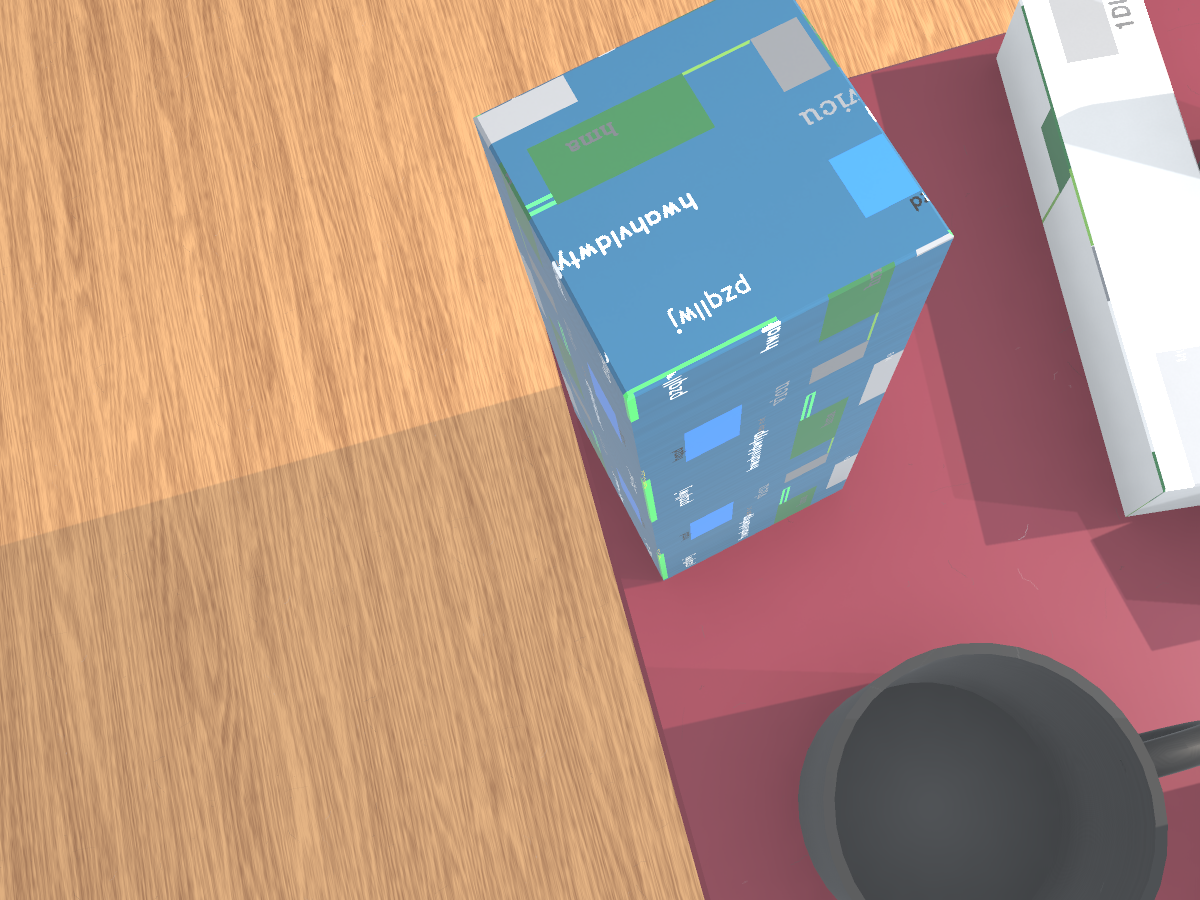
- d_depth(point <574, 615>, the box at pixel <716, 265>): 0.96 meters.
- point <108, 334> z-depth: 1.33 meters.
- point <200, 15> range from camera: 1.44 meters.
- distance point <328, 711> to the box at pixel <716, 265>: 1.04 meters.
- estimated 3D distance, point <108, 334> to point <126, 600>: 0.31 meters.
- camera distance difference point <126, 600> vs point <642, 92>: 0.99 meters.
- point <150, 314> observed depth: 1.33 meters.
